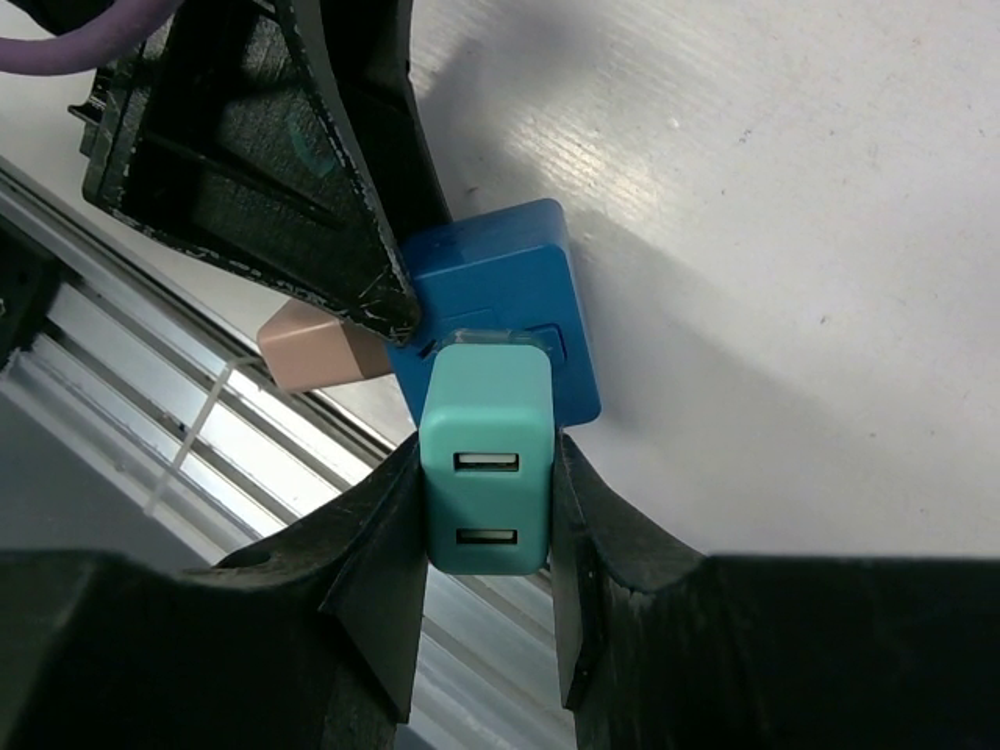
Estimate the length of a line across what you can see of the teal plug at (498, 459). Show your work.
Real size ≈ 2.5 cm
Edge pixels: (421, 459), (552, 459)
Size in pixels = 552 - 421 = 131 px
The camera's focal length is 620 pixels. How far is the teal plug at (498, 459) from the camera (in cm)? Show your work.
Depth = focal length · real size / size in pixels = 620 · 2.5 / 131 = 11.8 cm
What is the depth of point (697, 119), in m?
0.232
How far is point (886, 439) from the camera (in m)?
0.221
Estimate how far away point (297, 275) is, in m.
0.166
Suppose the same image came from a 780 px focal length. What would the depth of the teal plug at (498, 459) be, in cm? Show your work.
Depth = focal length · real size / size in pixels = 780 · 2.5 / 131 = 14.9 cm
